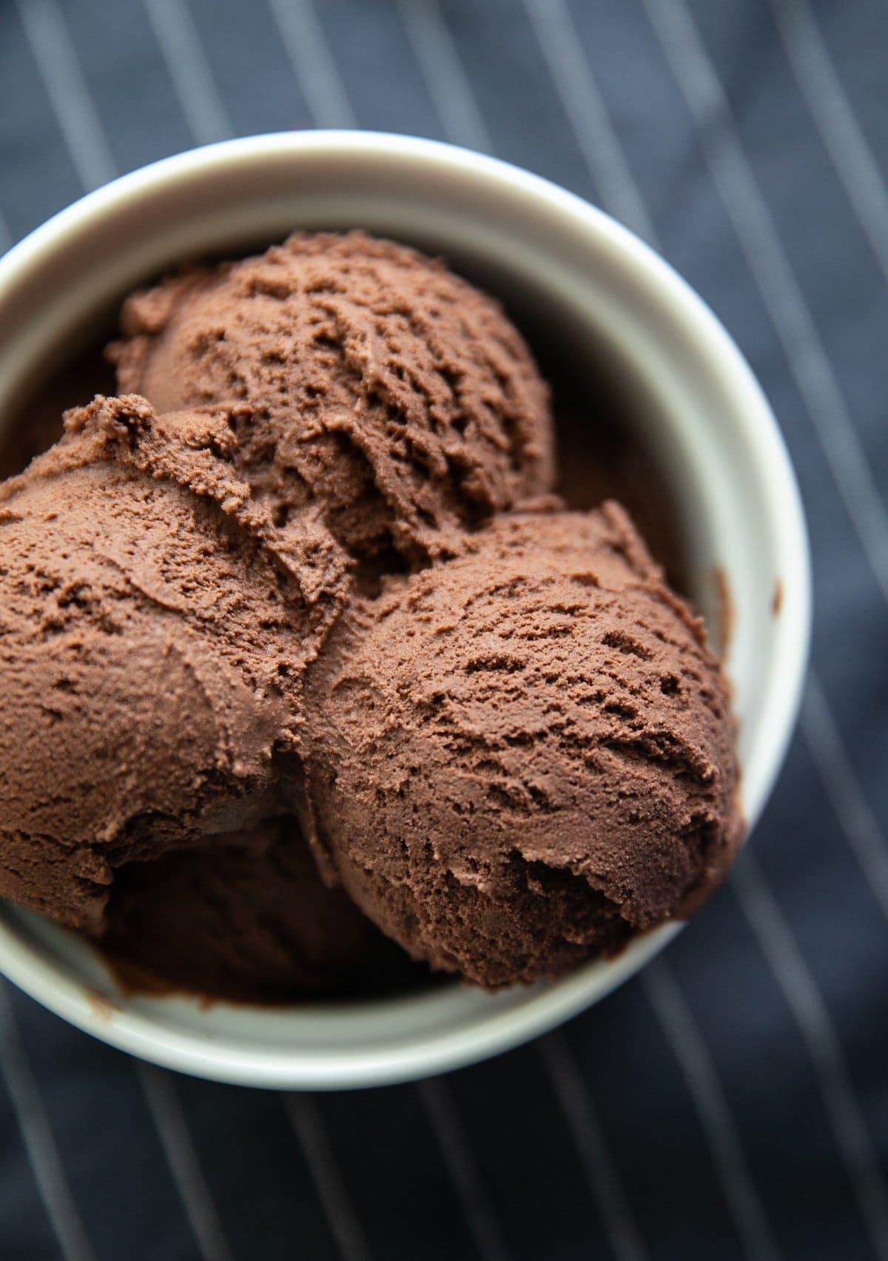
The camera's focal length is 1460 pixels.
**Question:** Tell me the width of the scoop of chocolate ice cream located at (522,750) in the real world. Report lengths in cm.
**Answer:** 5.2cm.

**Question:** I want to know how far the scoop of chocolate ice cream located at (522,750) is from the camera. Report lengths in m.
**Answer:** 0.151m.

